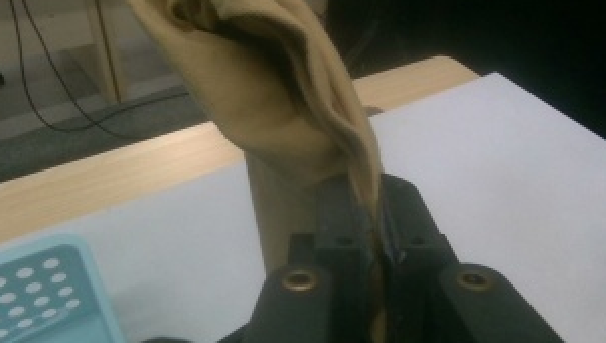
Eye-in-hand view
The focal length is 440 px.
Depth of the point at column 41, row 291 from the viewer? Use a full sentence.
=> Seen from the camera, the point at column 41, row 291 lies at a depth of 29.5 centimetres.
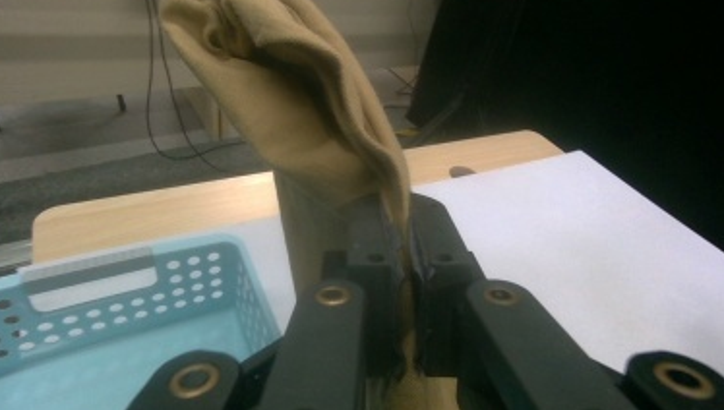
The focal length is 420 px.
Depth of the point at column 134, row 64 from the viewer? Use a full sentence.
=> Seen from the camera, the point at column 134, row 64 lies at a depth of 125.8 centimetres.
